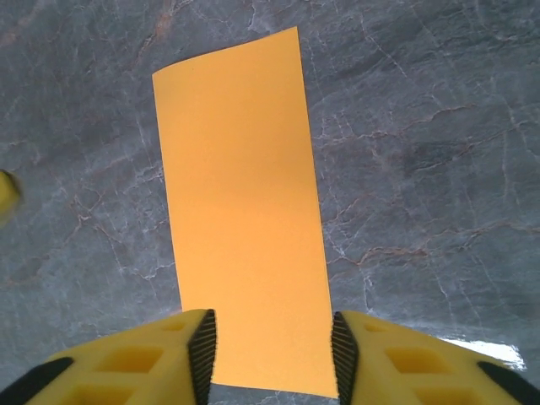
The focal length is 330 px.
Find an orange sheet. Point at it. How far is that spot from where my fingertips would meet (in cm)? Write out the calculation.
Where the fingertips would meet: at (274, 323), depth ≈ 9.3 cm
Orange sheet: at (231, 105), depth ≈ 18.1 cm
Forward = object depth − fingertip depth = 18.1 − 9.3 = 8.8 cm
Right of the fingertips ≈ -2.3 cm
Down from the fingertips ≈ -8.7 cm
Distance = √(forward² + right² + down²) = √(8.8² + (-2.3)² + (-8.7)²) = 12.6 cm
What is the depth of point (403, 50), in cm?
14.3
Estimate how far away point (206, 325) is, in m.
0.082
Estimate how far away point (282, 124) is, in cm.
17.0
